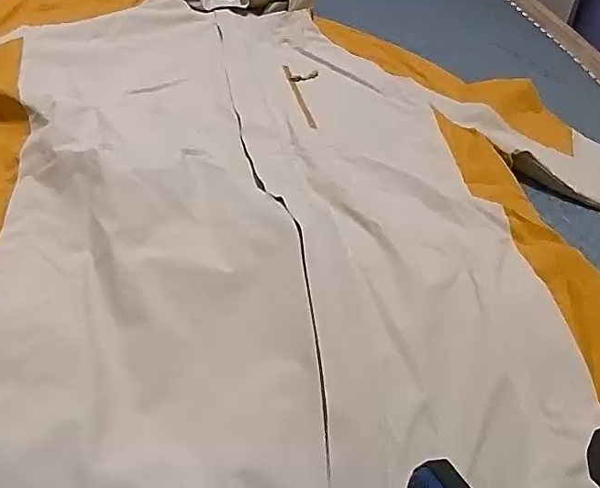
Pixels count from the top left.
Looking at pixel x=485, y=5 and pixel x=274, y=286, the one further back is pixel x=485, y=5.
Depth comparison of pixel x=205, y=371 and pixel x=344, y=316: the farther is pixel x=344, y=316.
Looking at pixel x=590, y=227 and pixel x=178, y=204, the one further back is pixel x=590, y=227.
The distance between the camera and pixel x=597, y=149 comes out to 31.9 inches.
The distance of pixel x=597, y=149 from pixel x=344, y=316 is about 26.5 inches.
Straight-line distance, pixel x=590, y=227 to pixel x=274, y=286: 18.9 inches.
Between pixel x=178, y=204 and pixel x=485, y=5, the distance is 51.2 inches.
